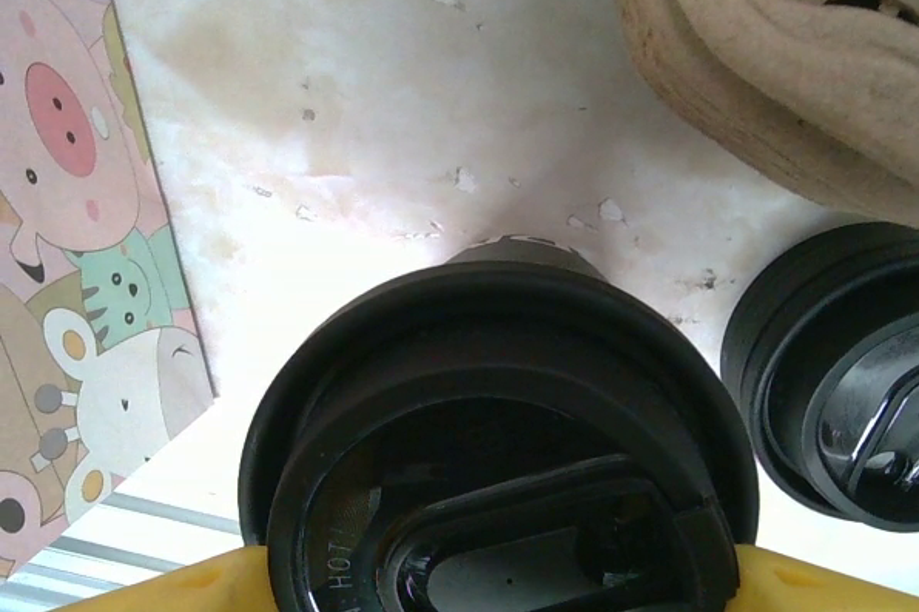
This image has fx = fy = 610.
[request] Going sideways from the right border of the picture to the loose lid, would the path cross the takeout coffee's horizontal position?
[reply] no
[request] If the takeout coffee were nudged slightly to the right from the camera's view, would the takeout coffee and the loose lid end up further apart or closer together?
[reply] closer together
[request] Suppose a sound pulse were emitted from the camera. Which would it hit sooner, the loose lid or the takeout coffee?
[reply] the takeout coffee
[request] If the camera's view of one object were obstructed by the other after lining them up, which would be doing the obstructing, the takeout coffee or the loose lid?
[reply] the takeout coffee
